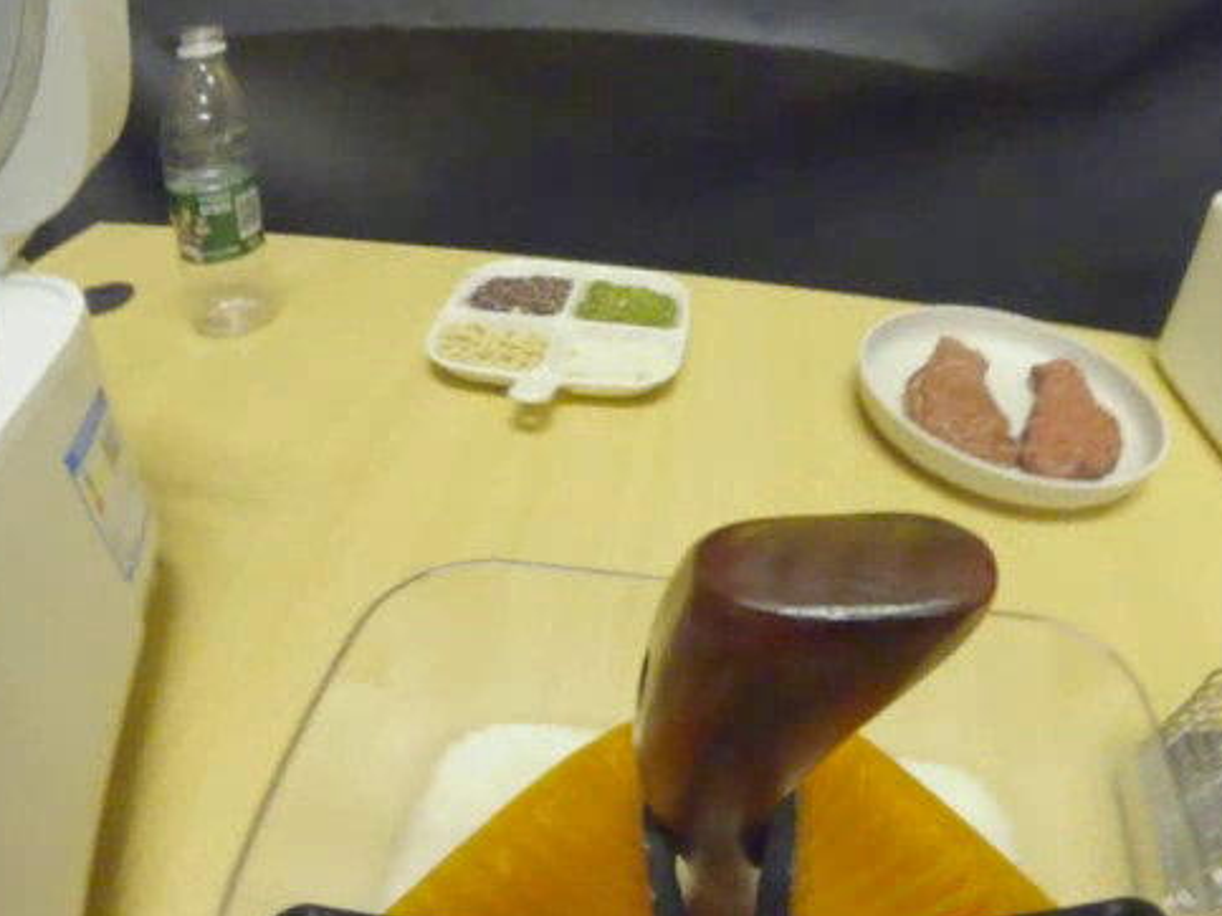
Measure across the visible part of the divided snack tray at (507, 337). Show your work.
Physical size ≈ 17.4 cm
Opposite edges: (433, 320), (687, 346)
Size in the image = √((687 − 433)² + (346 − 320)²) = 255 px
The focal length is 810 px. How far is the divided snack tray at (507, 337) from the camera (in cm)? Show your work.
Depth = focal length × physical size / size in the image = 810 × 17.4 / 255 = 55.3 cm
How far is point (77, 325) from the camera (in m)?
0.22
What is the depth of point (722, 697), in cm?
8.0
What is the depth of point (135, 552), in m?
0.26
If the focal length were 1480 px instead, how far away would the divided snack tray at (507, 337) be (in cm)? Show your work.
Depth = focal length × physical size / size in the image = 1480 × 17.4 / 255 = 101.0 cm
